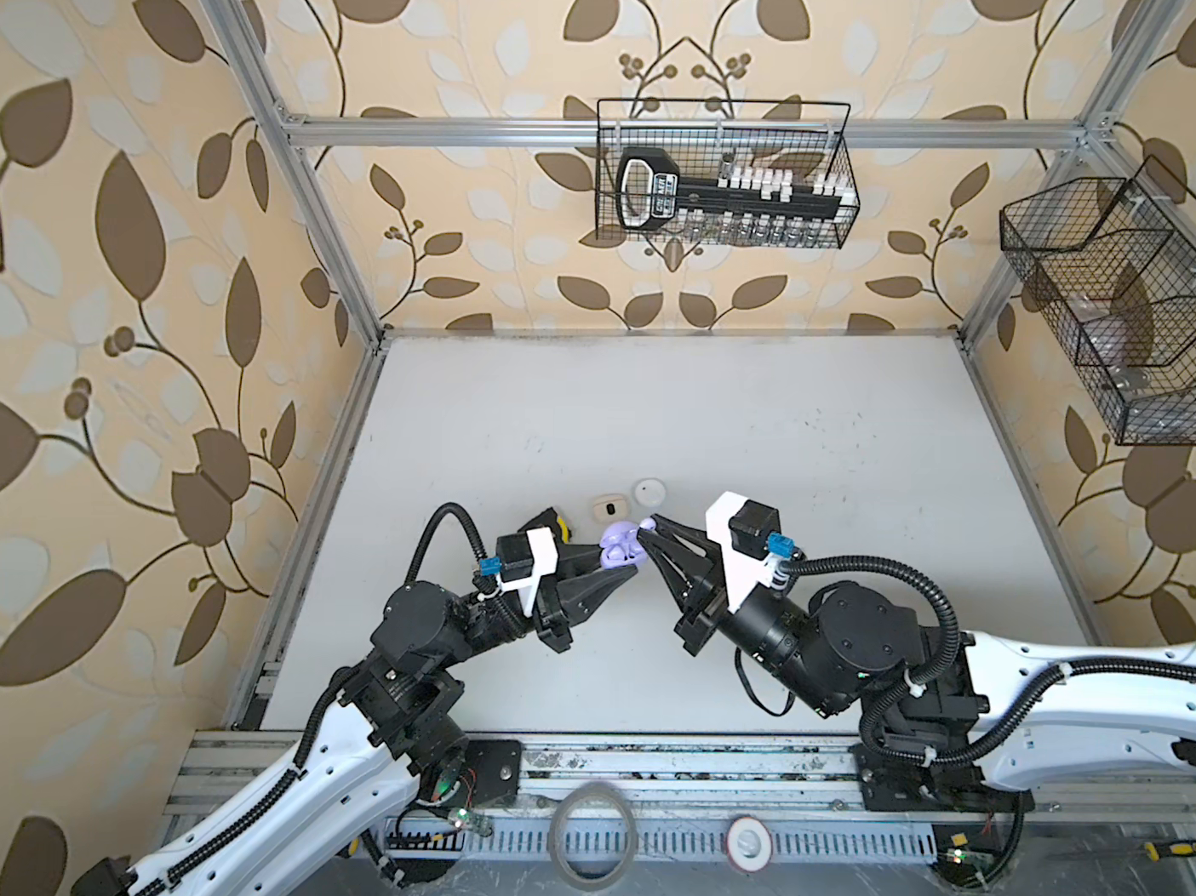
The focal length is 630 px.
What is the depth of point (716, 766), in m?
0.761
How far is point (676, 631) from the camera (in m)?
0.522
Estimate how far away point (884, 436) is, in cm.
107.2
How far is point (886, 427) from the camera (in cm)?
108.4
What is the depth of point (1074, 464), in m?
0.983
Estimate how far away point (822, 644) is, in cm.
41.5
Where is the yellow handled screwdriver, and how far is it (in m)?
(1155, 852), 0.695 m
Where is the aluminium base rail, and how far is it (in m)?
(608, 801), 0.697 m
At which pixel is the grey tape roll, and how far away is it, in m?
(558, 821), 0.686 m
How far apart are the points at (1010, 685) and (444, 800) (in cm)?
61.6
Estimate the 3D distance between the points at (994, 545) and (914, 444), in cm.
19.9
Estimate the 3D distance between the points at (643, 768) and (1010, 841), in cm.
41.8
